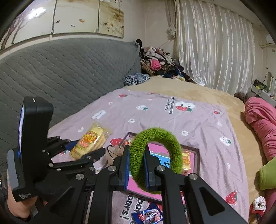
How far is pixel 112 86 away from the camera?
1.031 meters

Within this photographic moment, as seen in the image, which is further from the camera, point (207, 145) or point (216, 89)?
point (216, 89)

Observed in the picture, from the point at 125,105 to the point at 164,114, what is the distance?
0.845ft

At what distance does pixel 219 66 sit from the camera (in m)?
1.591

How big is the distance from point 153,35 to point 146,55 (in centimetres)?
100.7

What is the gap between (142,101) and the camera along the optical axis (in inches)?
28.75

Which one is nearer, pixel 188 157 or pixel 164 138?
pixel 164 138

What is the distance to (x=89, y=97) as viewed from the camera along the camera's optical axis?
2.611 feet

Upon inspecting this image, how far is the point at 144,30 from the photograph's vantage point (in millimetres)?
1876

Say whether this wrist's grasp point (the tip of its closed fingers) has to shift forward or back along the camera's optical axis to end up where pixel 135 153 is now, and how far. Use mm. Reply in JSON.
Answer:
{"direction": "back", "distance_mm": 27}

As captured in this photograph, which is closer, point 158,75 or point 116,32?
point 116,32

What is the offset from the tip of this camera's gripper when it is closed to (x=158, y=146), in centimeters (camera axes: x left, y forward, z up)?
(-8.5, 28.2, -6.8)

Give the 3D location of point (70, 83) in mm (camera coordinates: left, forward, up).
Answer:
(471, 616, 263)

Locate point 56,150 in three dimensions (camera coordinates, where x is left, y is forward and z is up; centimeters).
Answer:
(14.0, 14.1, -5.2)

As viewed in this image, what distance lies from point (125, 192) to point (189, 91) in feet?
3.435

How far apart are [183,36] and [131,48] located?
4.522ft

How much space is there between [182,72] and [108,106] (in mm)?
1760

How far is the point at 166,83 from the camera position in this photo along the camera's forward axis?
1.202 meters

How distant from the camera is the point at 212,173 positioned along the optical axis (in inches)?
10.82

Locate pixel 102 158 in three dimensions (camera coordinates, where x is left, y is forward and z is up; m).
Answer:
(0.131, 0.369, -0.142)

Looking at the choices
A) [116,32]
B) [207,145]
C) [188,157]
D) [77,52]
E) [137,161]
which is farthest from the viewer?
[116,32]

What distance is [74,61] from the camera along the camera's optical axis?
59.7cm

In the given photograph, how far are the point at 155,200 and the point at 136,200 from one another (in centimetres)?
5.7

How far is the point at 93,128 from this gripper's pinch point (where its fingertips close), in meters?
0.113

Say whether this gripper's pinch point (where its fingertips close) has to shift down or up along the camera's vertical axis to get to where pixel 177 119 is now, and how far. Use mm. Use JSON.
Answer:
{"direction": "up", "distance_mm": 42}

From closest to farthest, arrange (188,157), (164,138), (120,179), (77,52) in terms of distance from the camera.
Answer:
1. (120,179)
2. (164,138)
3. (188,157)
4. (77,52)

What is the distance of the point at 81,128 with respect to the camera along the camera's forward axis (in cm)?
50.3
